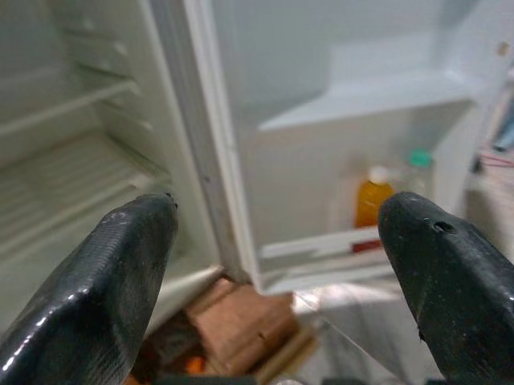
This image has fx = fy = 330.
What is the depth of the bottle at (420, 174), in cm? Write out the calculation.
True size ≈ 3.9 cm
Endpoints: (407, 174), (431, 174)
Apparent size = 431 - 407 = 24 px
Distance from the camera = focal length · true size / apparent size = 330 · 3.9 / 24 = 53.6 cm
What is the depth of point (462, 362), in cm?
6.5
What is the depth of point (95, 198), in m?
0.552
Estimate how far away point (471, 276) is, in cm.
6.3
